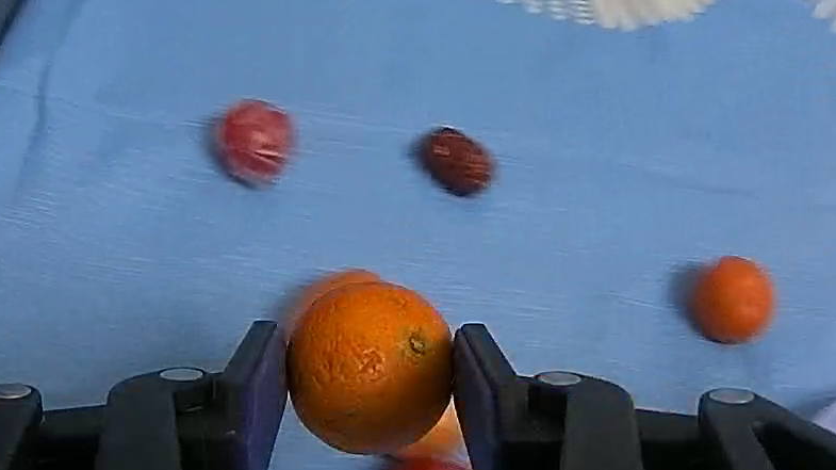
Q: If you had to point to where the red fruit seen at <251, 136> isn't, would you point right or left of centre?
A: right
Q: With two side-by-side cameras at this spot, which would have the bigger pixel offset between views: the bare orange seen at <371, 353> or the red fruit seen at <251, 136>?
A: the bare orange
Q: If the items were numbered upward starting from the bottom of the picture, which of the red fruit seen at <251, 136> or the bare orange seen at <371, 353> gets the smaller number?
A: the bare orange
